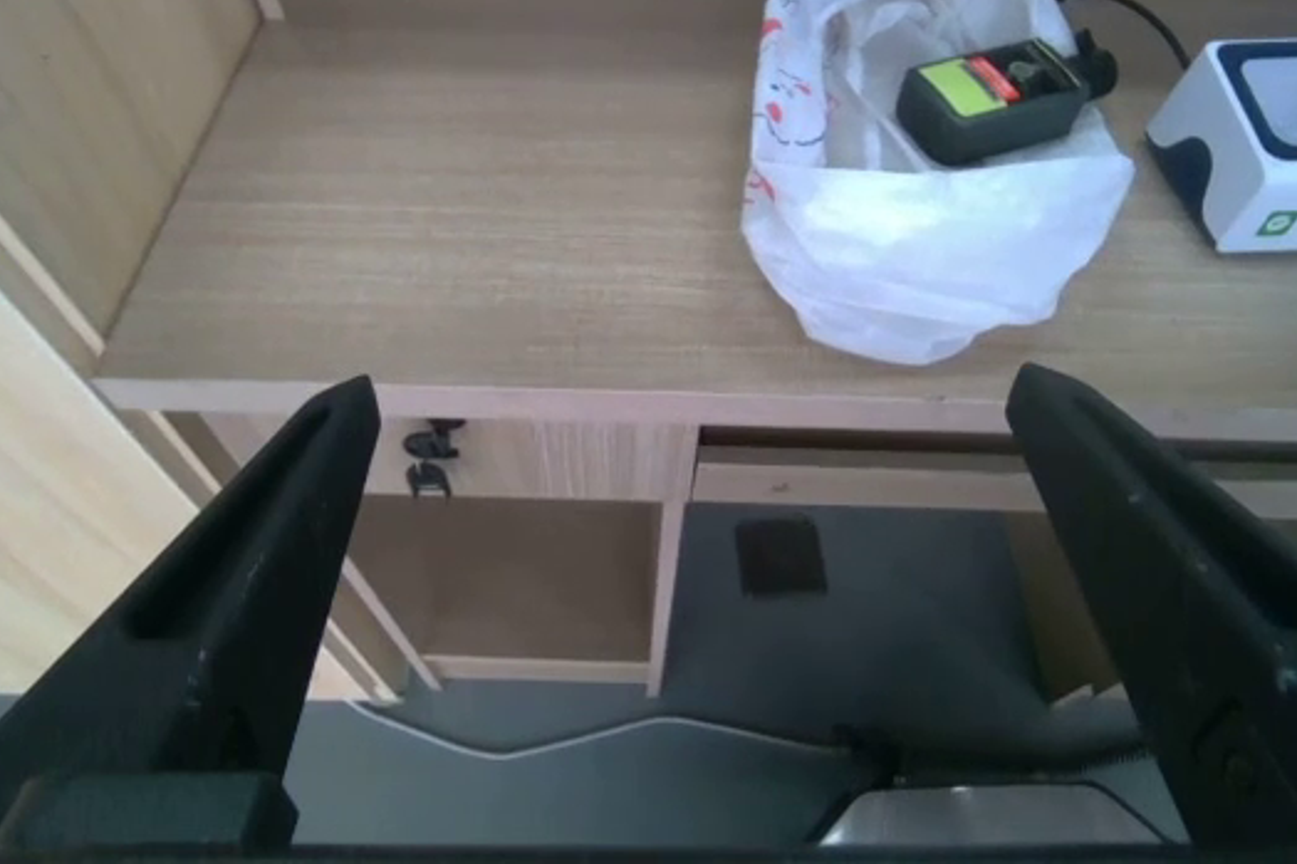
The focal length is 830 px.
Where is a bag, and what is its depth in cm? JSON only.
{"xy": [924, 184], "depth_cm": 36.8}
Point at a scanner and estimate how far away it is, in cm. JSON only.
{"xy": [1288, 134], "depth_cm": 44.4}
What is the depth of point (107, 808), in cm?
6.5
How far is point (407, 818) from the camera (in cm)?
97.0
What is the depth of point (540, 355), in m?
0.428
